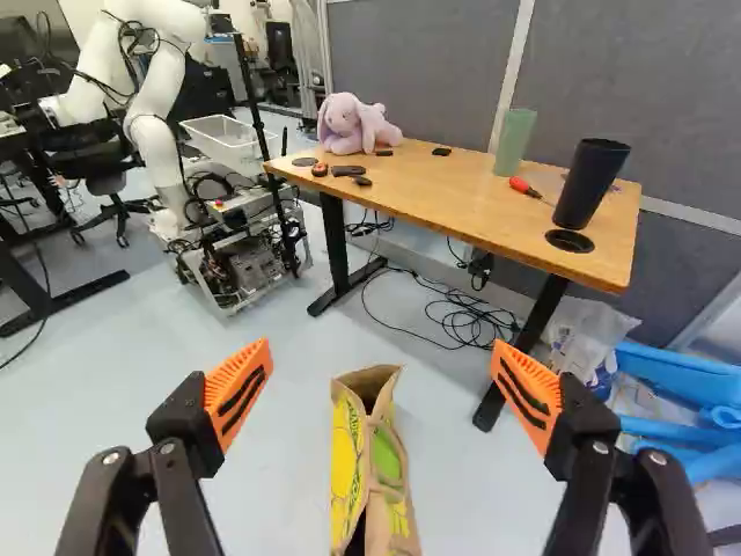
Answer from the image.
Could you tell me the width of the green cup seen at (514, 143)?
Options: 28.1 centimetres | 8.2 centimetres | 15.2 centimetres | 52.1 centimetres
8.2 centimetres
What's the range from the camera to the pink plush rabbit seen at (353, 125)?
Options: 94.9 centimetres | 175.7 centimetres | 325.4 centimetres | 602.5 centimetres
94.9 centimetres
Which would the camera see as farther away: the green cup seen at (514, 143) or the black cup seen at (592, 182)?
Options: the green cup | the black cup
the green cup
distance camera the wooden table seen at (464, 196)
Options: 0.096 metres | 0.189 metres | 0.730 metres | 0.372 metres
0.730 metres
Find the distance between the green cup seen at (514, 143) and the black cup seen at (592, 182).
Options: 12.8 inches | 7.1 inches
12.8 inches
